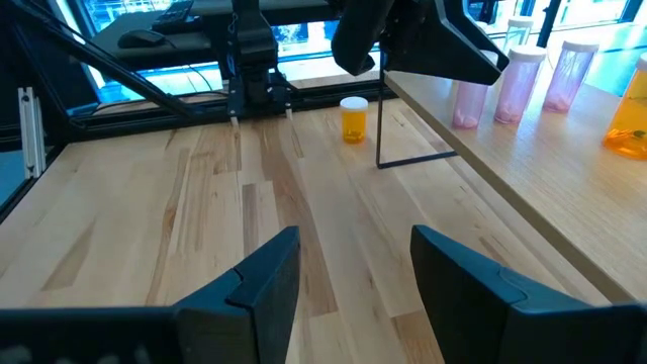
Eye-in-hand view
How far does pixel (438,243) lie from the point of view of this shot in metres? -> It's 0.090 meters away.
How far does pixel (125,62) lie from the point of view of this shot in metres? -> It's 0.851 meters away.
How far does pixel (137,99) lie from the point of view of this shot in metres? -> It's 0.696 meters away.
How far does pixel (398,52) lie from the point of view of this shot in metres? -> It's 0.235 meters away.
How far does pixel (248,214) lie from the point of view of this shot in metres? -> It's 0.422 meters away.
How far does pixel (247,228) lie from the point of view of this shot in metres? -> It's 0.404 meters away.
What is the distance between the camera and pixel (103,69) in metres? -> Somewhere near 0.532 meters.
